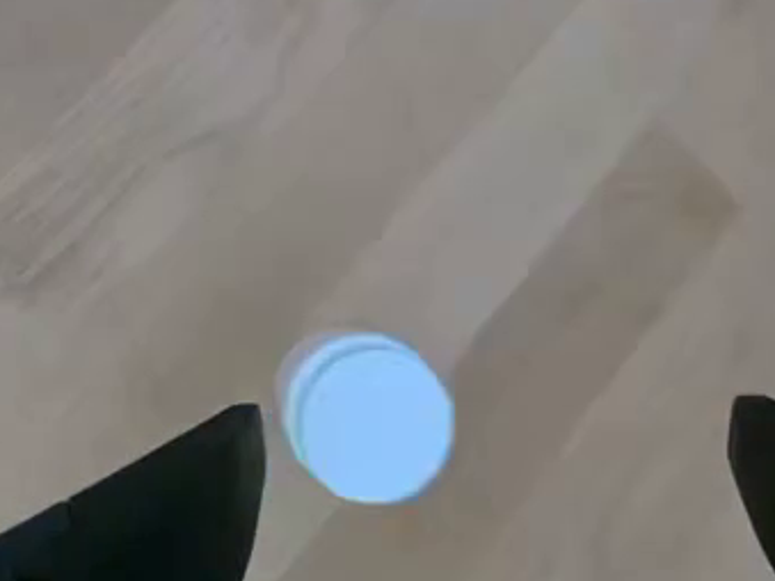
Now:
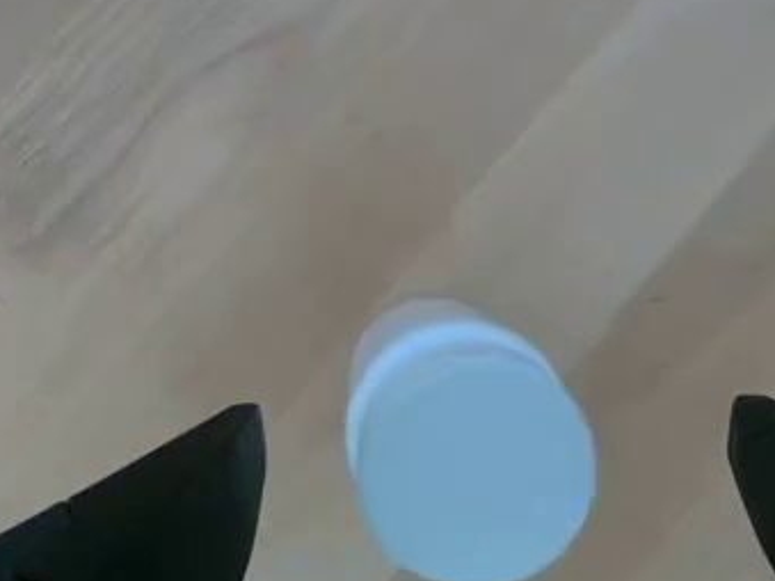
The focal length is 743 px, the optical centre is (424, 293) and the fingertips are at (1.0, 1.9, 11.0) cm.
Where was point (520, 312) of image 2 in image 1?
[406, 331]
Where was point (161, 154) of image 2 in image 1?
[130, 219]
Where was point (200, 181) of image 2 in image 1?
[160, 239]
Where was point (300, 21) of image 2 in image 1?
[238, 125]
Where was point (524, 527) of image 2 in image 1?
[408, 460]
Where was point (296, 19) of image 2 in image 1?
[235, 123]
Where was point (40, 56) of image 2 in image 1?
[38, 142]
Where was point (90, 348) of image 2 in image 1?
[71, 367]
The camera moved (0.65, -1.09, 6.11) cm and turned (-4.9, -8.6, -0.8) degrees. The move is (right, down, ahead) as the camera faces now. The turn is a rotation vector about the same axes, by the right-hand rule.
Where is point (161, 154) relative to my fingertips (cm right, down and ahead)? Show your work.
Match in image 1: (130, 219)
Lens distortion: small
Without the rotation = (130, 219) rotated by (4.9, 8.6, 0.8) degrees = (251, 156)
Shift in x = 251 − 161 = 90 px
Pixels from centre = 251 − 424 = -173 px
Depth = (focal length × move right − pixels from centre × move ahead) / shift = (743 × 0.65 − (-173) × 6.11) / 90 = (482.95 − (-1057.03)) / 90 = 1539.98 / 90 = 17.1 cm
Right of the camera = (x − centre x) × depth / focal length = (161 − 424) × 17.1 / 743 = -6.1 cm
Down from the camera = (y − centre y) × depth / focal length = (154 − 293) × 17.1 / 743 = -3.2 cm
From the fingertips = (right, down, depth) − fingertips = (-6.1, -3.2, 17.1) − (1.0, 1.9, 11.0) = (-7.1, -5.1, 6.1) cm
Between the fingers? no
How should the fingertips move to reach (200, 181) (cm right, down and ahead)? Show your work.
Match in image 1: (160, 239)
Lens distortion: small
Without the rotation = (160, 239) rotated by (4.9, 8.6, 0.8) degrees = (279, 175)
Shift in x = 279 − 200 = 79 px
Pixels from centre = 279 − 424 = -145 px
Depth = (focal length × move right − pixels from centre × move ahead) / shift = (743 × 0.65 − (-145) × 6.11) / 79 = (482.95 − (-885.95)) / 79 = 1368.9 / 79 = 17.3 cm
Right of the camera = (x − centre x) × depth / focal length = (200 − 424) × 17.3 / 743 = -5.2 cm
Down from the camera = (y − centre y) × depth / focal length = (181 − 293) × 17.3 / 743 = -2.6 cm
From the fingertips = (right, down, depth) − fingertips = (-5.2, -2.6, 17.3) − (1.0, 1.9, 11.0) = (-6.2, -4.5, 6.3) cm
Between the fingers? no
